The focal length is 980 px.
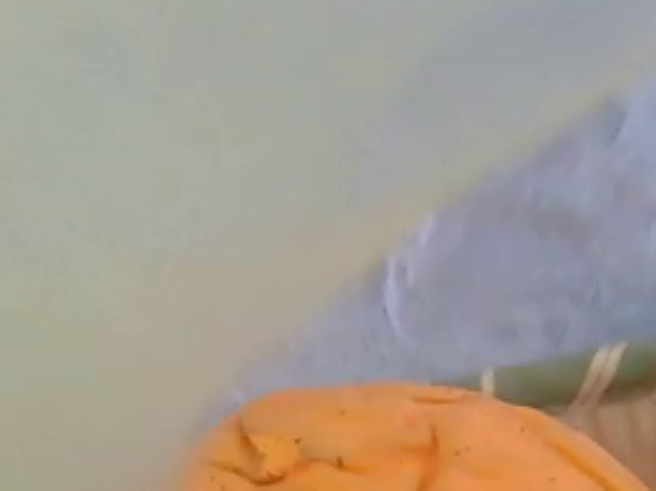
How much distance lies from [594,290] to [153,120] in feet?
0.302

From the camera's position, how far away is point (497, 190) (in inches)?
7.62

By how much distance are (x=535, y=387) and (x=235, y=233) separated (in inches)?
2.51

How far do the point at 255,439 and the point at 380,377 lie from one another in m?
0.092

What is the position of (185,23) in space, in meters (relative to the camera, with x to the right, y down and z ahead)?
(-0.028, -0.043, 0.201)

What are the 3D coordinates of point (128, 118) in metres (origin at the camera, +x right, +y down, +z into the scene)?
(-0.039, -0.024, 0.195)

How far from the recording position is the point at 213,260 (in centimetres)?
18.9

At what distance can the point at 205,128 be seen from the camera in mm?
195

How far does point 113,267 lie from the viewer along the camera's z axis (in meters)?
0.188

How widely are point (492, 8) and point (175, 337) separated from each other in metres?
0.092

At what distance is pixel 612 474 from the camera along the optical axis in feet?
0.306

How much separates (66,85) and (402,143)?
67 millimetres

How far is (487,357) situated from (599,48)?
2.66 inches

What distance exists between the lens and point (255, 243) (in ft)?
0.622

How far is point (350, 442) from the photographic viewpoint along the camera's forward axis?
93 mm

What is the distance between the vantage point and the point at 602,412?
17.1 centimetres

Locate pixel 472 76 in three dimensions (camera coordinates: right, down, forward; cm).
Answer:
(2.9, -3.3, 19.9)

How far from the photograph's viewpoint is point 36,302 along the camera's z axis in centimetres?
18.6
